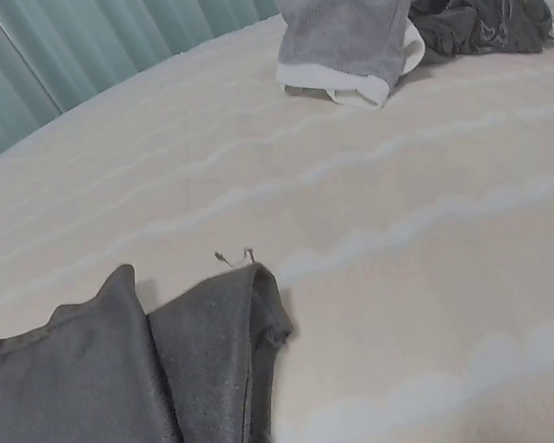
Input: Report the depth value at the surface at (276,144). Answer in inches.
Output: Estimated at 10.7 in.
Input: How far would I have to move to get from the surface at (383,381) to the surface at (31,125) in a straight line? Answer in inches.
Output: ~72.9 in
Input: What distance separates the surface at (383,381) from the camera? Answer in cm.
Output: 10.7 cm, roughly.
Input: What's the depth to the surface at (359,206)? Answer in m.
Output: 0.187 m, roughly.
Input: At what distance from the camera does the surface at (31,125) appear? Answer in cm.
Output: That's 139.2 cm.
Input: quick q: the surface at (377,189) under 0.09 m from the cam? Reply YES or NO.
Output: NO
